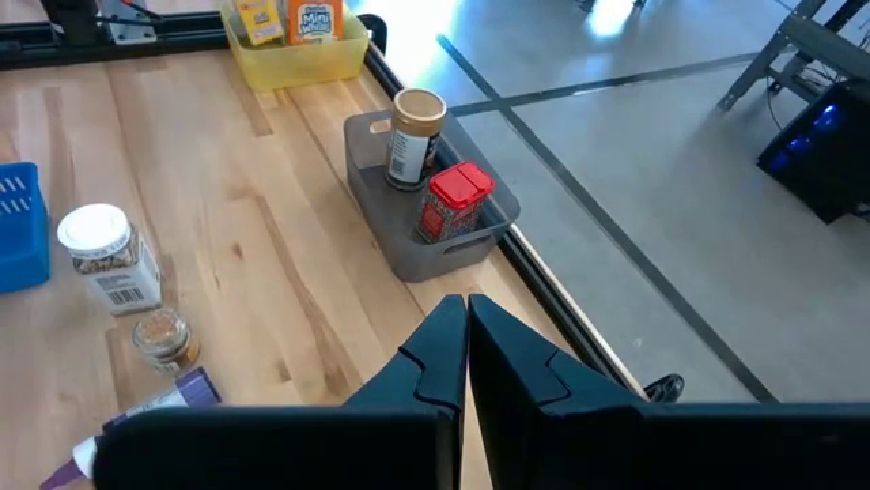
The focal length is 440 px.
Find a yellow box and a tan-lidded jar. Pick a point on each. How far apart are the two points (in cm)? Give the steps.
Yellow box: at (286, 67), depth ≈ 60.7 cm
Tan-lidded jar: at (418, 104), depth ≈ 48.6 cm
Difference in the image plane ≈ 20.6 cm
Depth difference = 60.7 − 48.6 = 12.1 cm
Distance = √(difference in the image plane² + depth difference²) = √(20.6² + 12.1²) = 23.9 cm
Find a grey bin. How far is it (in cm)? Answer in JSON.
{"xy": [422, 260], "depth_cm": 44.8}
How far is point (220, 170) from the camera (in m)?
0.523
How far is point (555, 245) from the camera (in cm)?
174.2
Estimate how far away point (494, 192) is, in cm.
48.8
